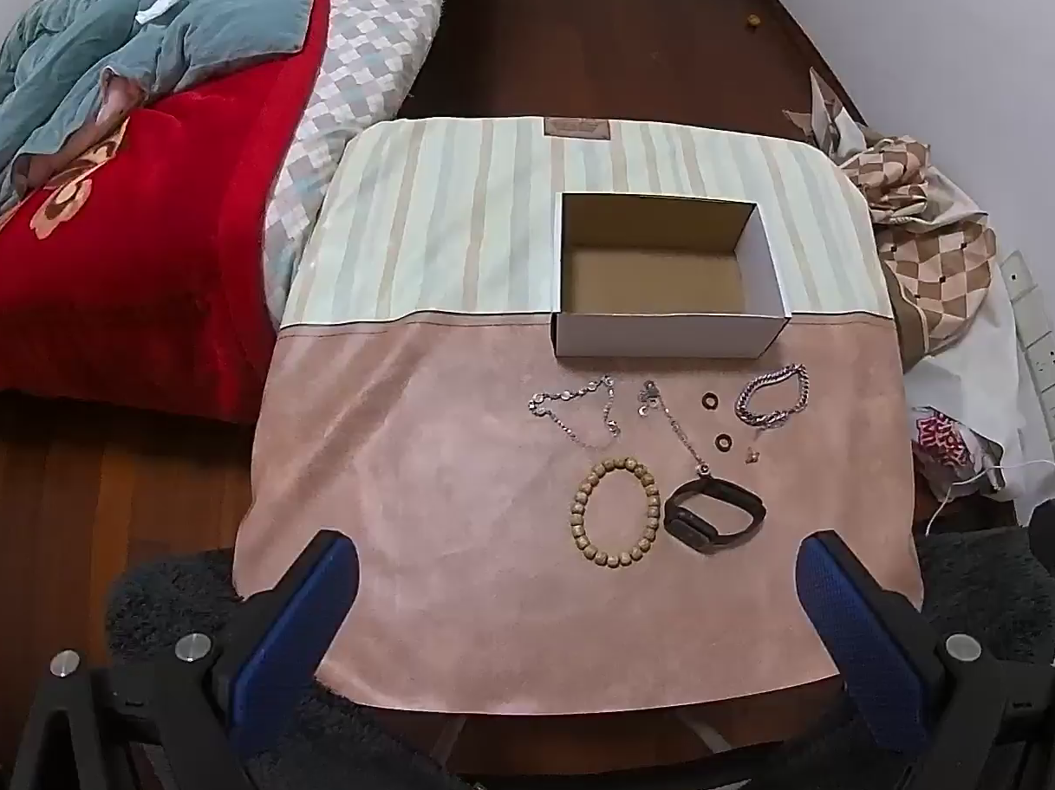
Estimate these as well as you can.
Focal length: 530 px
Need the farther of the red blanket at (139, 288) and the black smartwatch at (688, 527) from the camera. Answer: the red blanket
